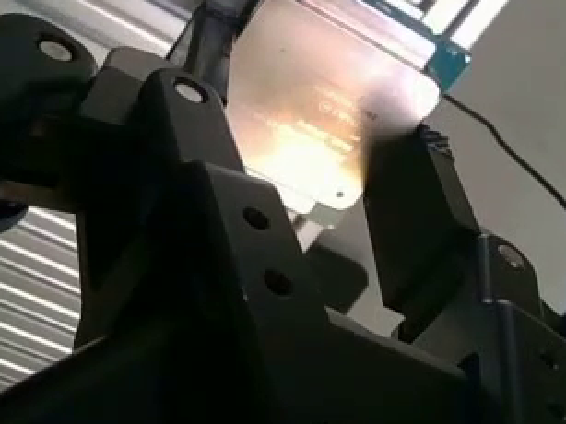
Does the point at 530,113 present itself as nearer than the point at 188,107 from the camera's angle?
No

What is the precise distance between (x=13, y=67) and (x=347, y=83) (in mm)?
67

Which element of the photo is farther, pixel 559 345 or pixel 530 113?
pixel 530 113

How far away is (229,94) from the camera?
142 millimetres

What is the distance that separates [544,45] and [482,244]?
53.44 inches

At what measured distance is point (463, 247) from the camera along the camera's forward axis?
0.126 m

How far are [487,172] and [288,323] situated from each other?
1526 millimetres

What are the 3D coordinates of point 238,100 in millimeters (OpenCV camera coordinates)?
(-9, -22, 143)

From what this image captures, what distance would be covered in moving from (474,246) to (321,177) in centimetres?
4.3

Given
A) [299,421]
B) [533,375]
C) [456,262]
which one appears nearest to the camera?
[299,421]

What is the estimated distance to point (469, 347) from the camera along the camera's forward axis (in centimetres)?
9.8

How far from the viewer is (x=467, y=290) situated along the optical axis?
111mm

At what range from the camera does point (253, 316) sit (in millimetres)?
73

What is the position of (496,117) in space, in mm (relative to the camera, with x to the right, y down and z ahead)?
(432, -192, 1452)

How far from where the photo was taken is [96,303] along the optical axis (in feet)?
0.317

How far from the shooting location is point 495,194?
1.575m

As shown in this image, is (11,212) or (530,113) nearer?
(11,212)

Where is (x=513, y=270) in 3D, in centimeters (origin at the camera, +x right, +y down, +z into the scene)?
(3.6, 0.9, 11.5)

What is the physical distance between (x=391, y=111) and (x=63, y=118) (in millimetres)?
69

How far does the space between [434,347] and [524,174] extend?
152.0cm

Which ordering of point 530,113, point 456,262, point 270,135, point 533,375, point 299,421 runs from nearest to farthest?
point 299,421 → point 533,375 → point 456,262 → point 270,135 → point 530,113

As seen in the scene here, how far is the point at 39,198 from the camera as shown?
10.2 centimetres

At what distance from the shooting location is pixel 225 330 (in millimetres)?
74
